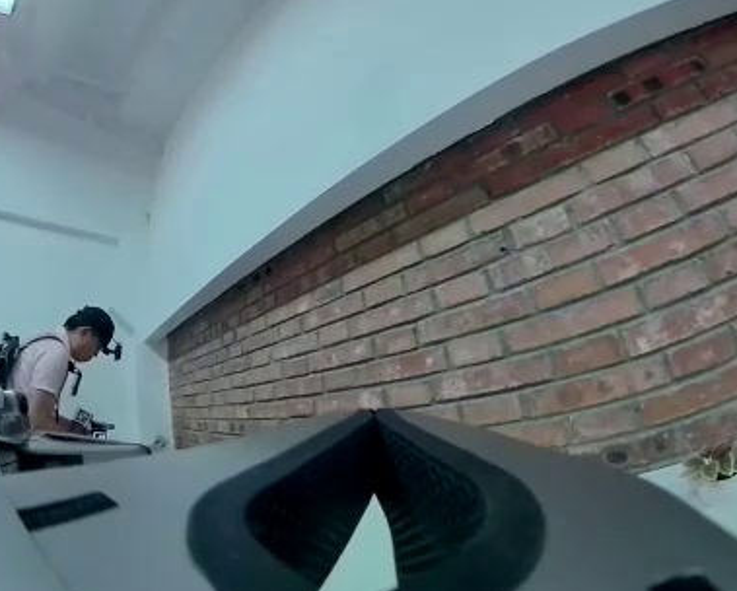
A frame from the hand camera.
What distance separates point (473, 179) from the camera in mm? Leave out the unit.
565
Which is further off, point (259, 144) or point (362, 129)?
point (259, 144)
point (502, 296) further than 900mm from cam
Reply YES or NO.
NO.
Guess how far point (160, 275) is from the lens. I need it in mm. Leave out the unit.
1433
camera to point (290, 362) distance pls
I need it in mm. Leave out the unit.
866
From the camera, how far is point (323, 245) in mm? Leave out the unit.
831
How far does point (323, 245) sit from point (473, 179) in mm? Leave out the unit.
451
